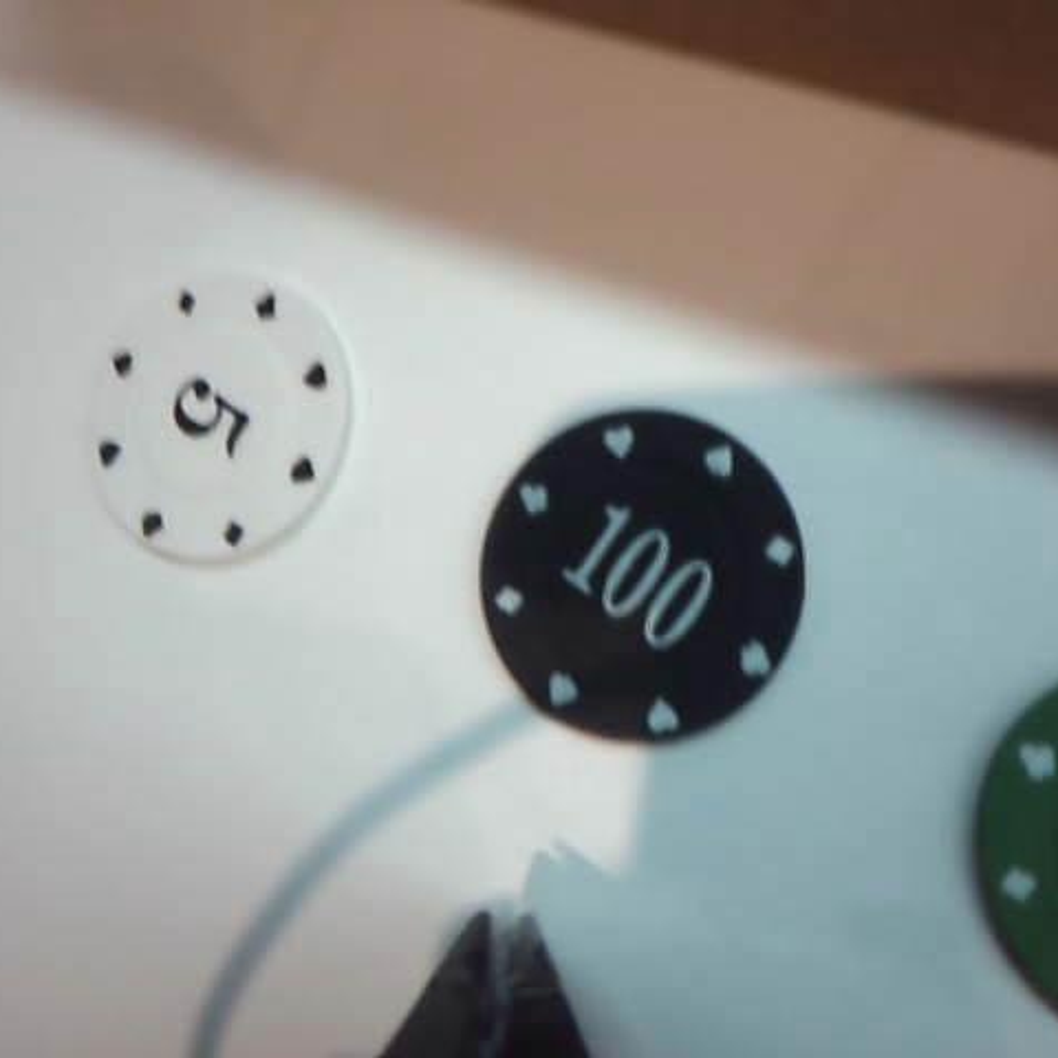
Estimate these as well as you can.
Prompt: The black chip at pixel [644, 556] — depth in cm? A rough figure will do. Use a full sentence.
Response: The depth at the black chip at pixel [644, 556] is 12 centimeters.

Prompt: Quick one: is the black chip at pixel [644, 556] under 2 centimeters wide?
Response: nope

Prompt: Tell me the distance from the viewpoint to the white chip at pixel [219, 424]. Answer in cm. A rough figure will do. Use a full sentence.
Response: In camera coordinates, the white chip at pixel [219, 424] has a depth of 13 centimeters.

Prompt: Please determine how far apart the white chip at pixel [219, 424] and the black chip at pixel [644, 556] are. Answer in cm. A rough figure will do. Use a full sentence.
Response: The white chip at pixel [219, 424] and the black chip at pixel [644, 556] are 6 centimeters apart.

